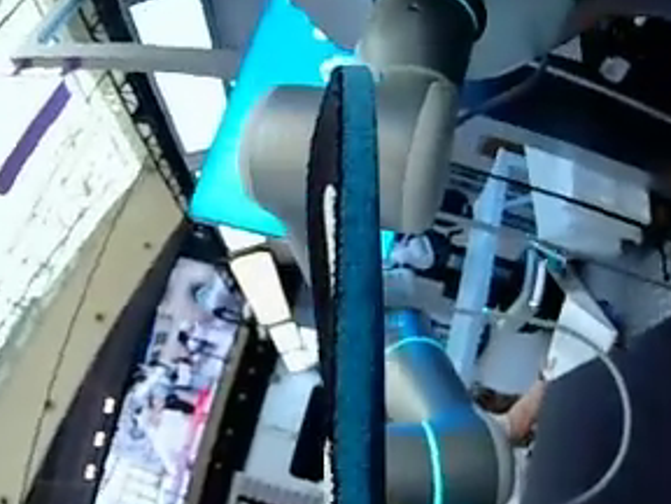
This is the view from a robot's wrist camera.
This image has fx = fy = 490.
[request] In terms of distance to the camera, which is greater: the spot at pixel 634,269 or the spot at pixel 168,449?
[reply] The spot at pixel 168,449 sits farther back.
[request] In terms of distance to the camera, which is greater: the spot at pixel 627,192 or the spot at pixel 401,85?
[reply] The spot at pixel 627,192 sits farther back.
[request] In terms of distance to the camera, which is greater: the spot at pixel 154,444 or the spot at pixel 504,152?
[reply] The spot at pixel 154,444 sits farther back.
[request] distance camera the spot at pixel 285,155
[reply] Its depth is about 1.3 feet.
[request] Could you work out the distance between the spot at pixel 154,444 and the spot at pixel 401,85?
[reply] 21.3 feet or so.
